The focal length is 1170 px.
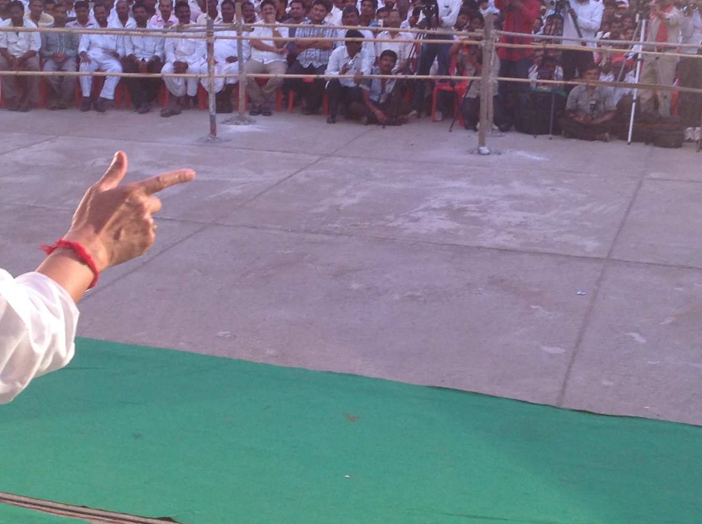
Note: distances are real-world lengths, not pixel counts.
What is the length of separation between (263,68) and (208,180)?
9.95 ft

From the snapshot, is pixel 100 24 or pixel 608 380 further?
pixel 100 24

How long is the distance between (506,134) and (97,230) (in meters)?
8.62

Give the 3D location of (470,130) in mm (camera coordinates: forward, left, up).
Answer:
(10213, -1041, 1149)

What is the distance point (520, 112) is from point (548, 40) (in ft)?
2.45

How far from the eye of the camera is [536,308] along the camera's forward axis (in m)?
5.75

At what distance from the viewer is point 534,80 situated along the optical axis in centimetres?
889

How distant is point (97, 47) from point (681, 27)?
5575 millimetres

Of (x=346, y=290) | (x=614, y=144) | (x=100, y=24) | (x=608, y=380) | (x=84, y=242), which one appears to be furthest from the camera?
(x=100, y=24)

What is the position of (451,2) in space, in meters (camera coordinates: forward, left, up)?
(13.44, -1.15, 3.00)

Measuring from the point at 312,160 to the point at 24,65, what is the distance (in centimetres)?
398

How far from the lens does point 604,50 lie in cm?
889

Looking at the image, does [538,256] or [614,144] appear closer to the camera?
[538,256]

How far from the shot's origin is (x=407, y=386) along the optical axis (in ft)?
15.8

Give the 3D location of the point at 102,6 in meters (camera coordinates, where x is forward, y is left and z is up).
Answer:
(12.38, 2.68, 2.76)

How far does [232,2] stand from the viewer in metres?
14.8

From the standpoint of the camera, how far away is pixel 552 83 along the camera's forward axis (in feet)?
30.6

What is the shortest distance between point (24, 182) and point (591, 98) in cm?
480

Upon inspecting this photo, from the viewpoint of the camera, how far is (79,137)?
9879 mm

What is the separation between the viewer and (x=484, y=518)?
3.81 m

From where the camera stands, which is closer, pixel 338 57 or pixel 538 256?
pixel 538 256

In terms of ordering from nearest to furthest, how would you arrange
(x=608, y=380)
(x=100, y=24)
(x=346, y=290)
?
(x=608, y=380) → (x=346, y=290) → (x=100, y=24)

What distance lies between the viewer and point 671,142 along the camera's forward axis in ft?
31.3
